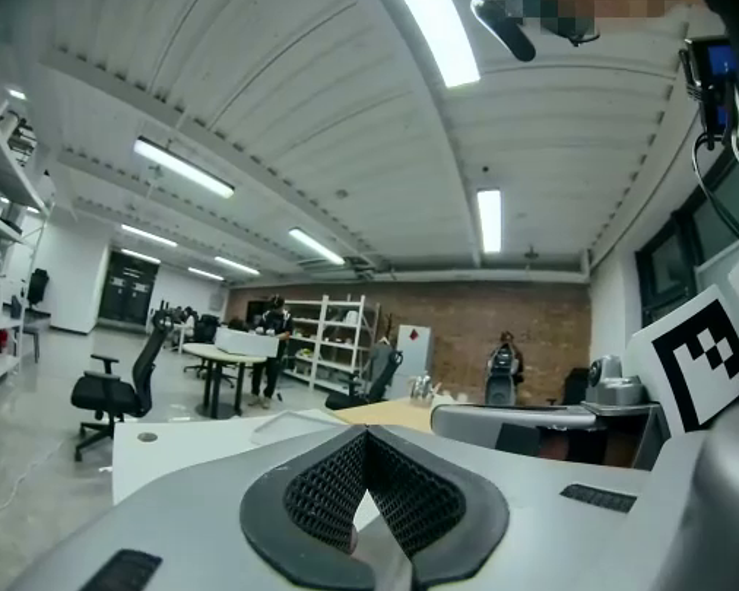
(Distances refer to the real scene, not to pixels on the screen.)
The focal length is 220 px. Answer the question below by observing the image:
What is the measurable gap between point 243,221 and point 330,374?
347.4 centimetres

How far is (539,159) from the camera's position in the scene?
1559 millimetres

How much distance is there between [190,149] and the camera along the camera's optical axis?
1.847 metres

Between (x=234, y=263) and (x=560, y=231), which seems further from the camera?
(x=234, y=263)

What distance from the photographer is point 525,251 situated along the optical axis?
10.308 ft

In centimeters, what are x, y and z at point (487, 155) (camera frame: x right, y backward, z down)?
(105.1, -171.2, -127.7)

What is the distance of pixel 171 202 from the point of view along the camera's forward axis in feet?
9.012

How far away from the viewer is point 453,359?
362.0cm

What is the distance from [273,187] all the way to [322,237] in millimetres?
1537

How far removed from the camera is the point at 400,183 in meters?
2.328

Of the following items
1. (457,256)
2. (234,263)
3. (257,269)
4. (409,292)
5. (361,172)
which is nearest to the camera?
(361,172)

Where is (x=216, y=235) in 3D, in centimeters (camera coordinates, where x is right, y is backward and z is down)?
(-329.3, -419.3, -136.5)

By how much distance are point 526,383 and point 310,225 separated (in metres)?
4.211

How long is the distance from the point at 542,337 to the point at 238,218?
5.446m

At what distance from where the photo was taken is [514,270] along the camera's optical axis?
3.123m

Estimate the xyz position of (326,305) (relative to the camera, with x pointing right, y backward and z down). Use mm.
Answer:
(-899, -4559, 208)

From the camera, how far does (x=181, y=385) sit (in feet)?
8.055

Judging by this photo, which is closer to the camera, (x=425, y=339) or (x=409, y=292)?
(x=425, y=339)

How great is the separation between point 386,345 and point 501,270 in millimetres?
2258

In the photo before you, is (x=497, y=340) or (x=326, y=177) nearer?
(x=326, y=177)

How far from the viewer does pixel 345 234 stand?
3527 millimetres

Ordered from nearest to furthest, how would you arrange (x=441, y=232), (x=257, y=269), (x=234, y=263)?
(x=441, y=232) → (x=234, y=263) → (x=257, y=269)

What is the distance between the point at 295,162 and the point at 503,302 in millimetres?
3652
